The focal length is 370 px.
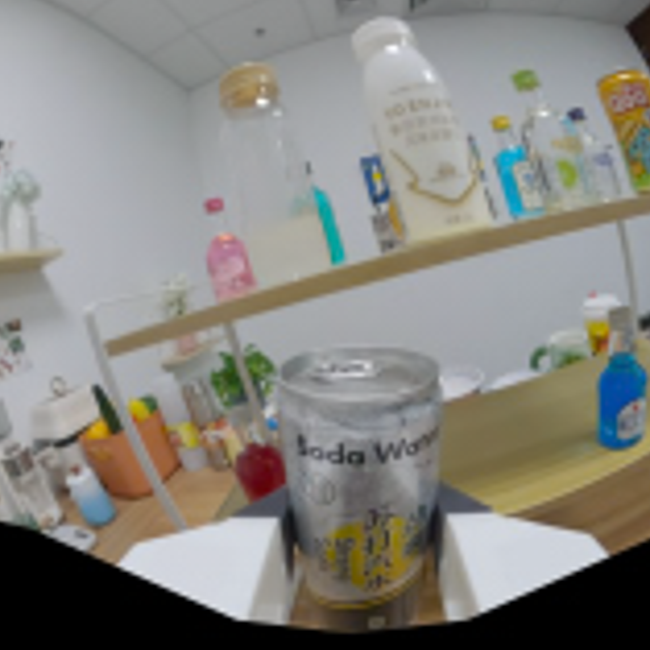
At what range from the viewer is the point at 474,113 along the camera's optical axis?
1.711 meters

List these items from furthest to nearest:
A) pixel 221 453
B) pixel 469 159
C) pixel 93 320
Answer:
pixel 221 453, pixel 93 320, pixel 469 159

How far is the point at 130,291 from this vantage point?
4.140 feet

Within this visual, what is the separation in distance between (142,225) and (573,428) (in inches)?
64.02

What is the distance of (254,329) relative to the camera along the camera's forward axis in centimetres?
215.5

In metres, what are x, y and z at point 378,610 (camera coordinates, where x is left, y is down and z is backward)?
(-0.017, 0.104, -0.098)

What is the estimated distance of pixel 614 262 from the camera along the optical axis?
1.700 metres

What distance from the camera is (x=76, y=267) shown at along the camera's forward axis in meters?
0.986

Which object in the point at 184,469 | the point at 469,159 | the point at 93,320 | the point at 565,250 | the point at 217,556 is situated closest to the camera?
the point at 217,556

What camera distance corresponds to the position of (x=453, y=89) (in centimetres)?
170.2

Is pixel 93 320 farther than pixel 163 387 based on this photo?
No

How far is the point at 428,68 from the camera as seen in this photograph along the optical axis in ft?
0.534

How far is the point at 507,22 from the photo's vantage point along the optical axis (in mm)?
1518

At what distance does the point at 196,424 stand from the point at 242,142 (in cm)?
64.0

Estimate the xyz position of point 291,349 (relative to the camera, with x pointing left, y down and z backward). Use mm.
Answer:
(198, 149, -2138)

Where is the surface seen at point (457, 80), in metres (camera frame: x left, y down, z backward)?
(-0.765, -1.456, -1.686)

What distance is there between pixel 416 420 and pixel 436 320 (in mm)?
1974

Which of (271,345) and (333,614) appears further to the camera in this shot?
(271,345)

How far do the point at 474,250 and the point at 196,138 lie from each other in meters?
2.361

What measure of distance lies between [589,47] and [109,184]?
122.80 inches

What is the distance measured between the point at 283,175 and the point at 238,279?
136mm

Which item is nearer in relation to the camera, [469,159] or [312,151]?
[469,159]

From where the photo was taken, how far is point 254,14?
4.497 feet
